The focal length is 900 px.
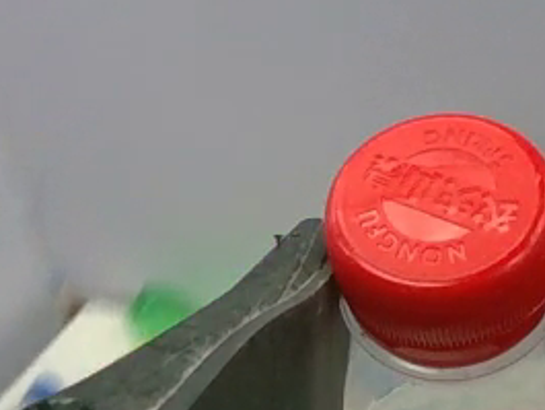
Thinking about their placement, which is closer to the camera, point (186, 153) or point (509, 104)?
point (509, 104)

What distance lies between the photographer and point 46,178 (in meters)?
1.02

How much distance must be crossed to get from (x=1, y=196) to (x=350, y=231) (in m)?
0.96

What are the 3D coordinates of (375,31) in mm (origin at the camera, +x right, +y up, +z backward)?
(85, 142, -730)

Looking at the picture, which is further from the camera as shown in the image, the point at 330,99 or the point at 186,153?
the point at 186,153

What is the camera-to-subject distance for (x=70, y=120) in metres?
0.95

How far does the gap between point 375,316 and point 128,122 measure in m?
0.82

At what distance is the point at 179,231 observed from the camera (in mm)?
974

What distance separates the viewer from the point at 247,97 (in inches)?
32.70

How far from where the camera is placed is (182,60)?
842mm

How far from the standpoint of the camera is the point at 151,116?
899mm

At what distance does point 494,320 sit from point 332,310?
23 millimetres

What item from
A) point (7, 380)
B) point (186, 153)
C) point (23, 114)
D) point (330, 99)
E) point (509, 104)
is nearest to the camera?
point (509, 104)

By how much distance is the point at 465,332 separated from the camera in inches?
4.22

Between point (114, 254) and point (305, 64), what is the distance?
37.1 centimetres

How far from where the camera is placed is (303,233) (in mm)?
136

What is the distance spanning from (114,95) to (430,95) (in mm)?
325

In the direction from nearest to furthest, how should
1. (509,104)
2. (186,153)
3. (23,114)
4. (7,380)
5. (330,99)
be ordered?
(509,104), (330,99), (186,153), (23,114), (7,380)

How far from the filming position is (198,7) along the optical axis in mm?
798

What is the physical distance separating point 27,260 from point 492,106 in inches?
23.06

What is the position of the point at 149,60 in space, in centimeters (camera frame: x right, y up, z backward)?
(-10.9, 13.4, -85.9)

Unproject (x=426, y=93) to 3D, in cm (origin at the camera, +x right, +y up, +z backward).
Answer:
(13.0, 9.3, -74.1)
